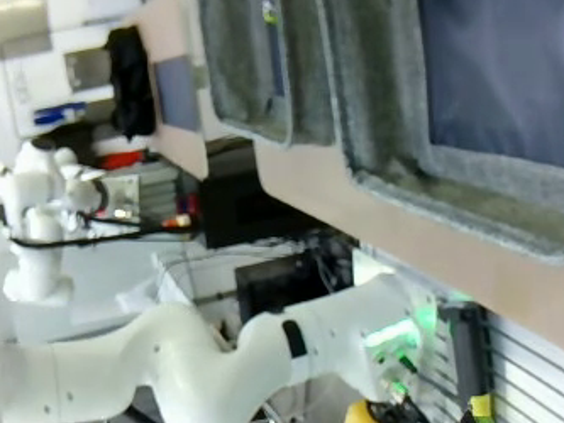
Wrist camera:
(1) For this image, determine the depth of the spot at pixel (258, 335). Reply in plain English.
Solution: Looking through the camera, the spot at pixel (258, 335) is about 847 millimeters away.
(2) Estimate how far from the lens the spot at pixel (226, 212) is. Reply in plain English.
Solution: The spot at pixel (226, 212) appears at a camera distance of 1915 millimeters.
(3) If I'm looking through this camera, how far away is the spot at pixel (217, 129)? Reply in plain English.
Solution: The range from the camera to the spot at pixel (217, 129) is 1886 millimeters.
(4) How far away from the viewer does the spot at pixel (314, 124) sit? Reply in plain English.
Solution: The camera sees the spot at pixel (314, 124) at a depth of 620 millimeters.
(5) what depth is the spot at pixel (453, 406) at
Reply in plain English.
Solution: The camera is separated from the spot at pixel (453, 406) by 789 millimeters.
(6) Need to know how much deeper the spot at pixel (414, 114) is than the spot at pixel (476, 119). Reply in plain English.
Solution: The distance from the camera to the spot at pixel (414, 114) minus the distance to the spot at pixel (476, 119) comes out to 74 millimeters.
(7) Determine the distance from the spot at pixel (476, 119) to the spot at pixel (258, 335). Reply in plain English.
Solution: The real-world distance between the spot at pixel (476, 119) and the spot at pixel (258, 335) is approximately 490 millimeters.
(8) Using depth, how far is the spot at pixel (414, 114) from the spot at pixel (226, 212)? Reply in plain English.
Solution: The spot at pixel (414, 114) and the spot at pixel (226, 212) are 1409 millimeters apart.
